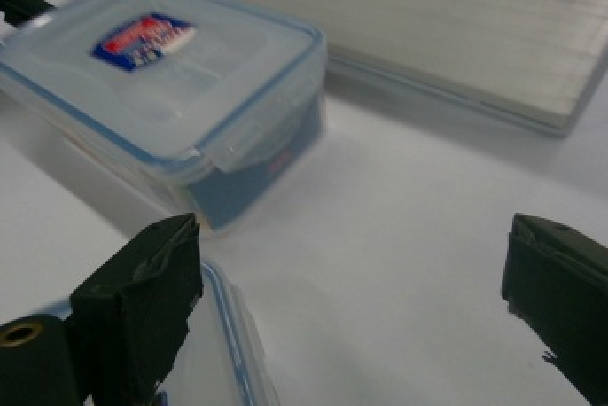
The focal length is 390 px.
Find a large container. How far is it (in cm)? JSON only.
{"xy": [165, 80], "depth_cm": 19.7}
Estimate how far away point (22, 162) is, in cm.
27.7
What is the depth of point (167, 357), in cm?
7.6
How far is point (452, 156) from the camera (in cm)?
23.8
